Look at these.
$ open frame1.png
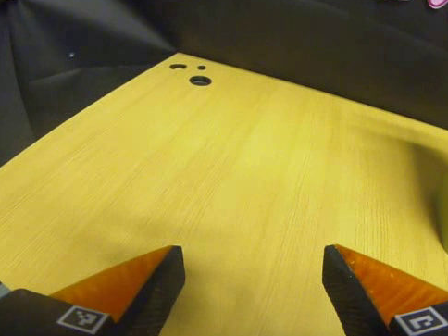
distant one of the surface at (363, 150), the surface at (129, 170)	surface at (363, 150)
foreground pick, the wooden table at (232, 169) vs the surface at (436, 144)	wooden table at (232, 169)
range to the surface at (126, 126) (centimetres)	52.4
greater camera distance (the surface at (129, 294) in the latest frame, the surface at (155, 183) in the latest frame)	surface at (155, 183) in the latest frame
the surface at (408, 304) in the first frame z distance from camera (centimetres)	9.0
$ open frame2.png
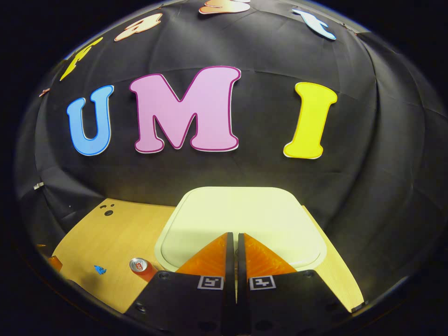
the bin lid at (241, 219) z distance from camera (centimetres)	19.5
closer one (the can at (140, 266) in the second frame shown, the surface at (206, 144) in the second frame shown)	can at (140, 266) in the second frame shown
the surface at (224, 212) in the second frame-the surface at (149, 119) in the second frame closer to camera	surface at (224, 212) in the second frame
